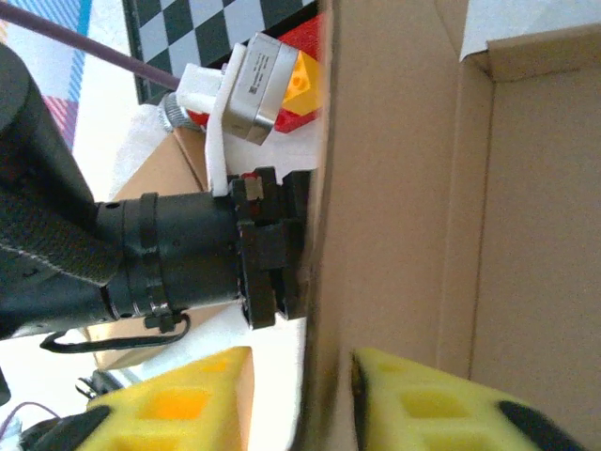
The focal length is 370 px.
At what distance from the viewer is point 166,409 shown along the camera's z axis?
7.2cm

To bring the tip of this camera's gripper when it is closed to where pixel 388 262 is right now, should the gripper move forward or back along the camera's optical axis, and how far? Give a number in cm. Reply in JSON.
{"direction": "forward", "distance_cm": 4.2}

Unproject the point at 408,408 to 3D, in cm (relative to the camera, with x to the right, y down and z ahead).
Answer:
(2.2, 3.5, 7.0)

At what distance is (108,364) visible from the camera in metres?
0.428

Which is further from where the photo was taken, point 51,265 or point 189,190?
point 189,190

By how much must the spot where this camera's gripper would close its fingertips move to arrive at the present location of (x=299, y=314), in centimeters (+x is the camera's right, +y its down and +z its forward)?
(0.0, 0.2, 6.4)

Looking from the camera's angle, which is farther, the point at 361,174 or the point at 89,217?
the point at 89,217

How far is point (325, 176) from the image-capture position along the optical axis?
0.280 ft

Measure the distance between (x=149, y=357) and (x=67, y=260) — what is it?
1.308 feet

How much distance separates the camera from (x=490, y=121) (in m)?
0.260

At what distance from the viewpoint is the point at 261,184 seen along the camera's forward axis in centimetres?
15.4

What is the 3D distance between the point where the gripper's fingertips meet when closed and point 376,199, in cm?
5.6

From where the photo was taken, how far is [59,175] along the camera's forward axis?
0.114 metres

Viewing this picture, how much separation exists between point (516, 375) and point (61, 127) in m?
0.687

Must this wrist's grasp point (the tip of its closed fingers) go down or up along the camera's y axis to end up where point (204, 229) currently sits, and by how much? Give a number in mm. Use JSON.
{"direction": "up", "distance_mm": 34}

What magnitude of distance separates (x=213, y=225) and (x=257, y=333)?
25.2cm

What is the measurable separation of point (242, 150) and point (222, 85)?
0.216m

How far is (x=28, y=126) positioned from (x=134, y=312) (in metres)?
0.092

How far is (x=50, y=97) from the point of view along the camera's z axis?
56.7 cm

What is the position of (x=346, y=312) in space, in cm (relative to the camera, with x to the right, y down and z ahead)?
(1.4, 2.4, 10.3)

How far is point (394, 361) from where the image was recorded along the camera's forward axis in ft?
0.265

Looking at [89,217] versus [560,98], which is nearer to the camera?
[89,217]

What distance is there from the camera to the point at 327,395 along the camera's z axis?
0.089m

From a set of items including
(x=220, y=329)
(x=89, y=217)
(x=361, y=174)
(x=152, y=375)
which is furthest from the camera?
(x=152, y=375)

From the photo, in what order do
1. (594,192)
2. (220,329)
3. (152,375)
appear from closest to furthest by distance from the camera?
(594,192) → (220,329) → (152,375)

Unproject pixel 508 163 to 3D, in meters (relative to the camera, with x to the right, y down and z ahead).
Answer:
(0.149, -0.045, 0.257)

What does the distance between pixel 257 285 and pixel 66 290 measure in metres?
0.078
